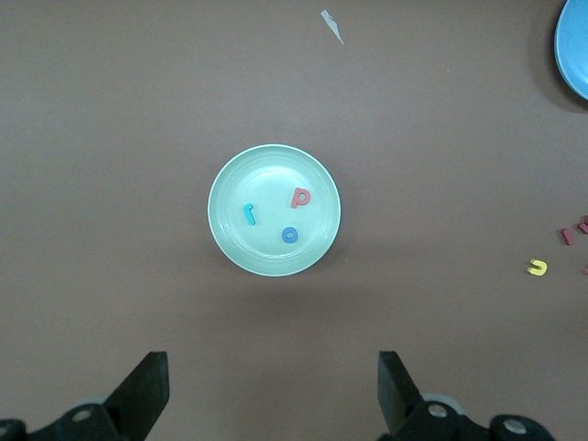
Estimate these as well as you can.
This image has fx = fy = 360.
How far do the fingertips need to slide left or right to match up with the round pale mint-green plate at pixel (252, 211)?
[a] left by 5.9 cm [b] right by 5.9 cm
[a] left by 5.9 cm
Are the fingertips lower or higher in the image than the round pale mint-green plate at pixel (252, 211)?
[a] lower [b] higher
[a] lower
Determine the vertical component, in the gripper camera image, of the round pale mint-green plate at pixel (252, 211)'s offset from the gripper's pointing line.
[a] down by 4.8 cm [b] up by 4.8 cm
[b] up by 4.8 cm
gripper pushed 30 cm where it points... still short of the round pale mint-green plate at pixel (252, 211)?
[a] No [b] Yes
[b] Yes
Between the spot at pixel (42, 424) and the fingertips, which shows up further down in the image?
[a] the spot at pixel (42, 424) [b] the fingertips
[a] the spot at pixel (42, 424)
